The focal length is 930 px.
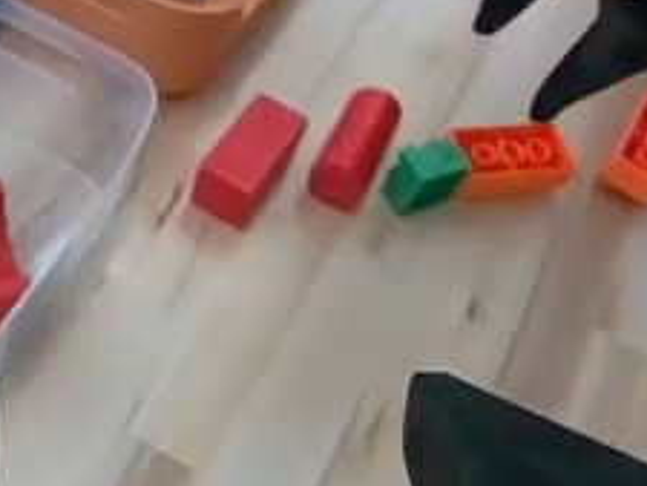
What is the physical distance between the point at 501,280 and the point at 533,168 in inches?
2.61

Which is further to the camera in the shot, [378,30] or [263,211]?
[378,30]

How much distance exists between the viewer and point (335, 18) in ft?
1.88

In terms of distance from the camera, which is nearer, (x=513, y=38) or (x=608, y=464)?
(x=608, y=464)

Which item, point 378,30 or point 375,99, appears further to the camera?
point 378,30

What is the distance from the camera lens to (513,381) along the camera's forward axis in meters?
0.47

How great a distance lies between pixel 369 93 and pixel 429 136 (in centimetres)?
5.3

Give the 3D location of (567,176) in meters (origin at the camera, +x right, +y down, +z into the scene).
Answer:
(0.124, -0.035, 0.530)

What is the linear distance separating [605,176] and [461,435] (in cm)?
47.8

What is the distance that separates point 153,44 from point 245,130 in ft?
0.20

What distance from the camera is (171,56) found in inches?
18.30

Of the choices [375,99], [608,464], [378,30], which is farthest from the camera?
[378,30]

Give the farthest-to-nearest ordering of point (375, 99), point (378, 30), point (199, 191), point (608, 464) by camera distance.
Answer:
point (378, 30)
point (375, 99)
point (199, 191)
point (608, 464)

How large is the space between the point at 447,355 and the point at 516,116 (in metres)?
0.17

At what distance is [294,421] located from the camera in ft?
1.38

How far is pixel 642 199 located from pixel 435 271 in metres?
0.13

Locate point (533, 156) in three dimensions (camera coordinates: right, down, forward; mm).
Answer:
(105, -45, 522)

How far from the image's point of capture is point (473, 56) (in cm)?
58.9

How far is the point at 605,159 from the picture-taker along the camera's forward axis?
571 mm

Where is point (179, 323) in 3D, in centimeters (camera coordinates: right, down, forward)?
(-6.7, 3.7, 43.0)

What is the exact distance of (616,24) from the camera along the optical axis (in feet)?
1.25

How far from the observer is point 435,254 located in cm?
49.7

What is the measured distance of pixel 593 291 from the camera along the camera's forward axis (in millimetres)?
515
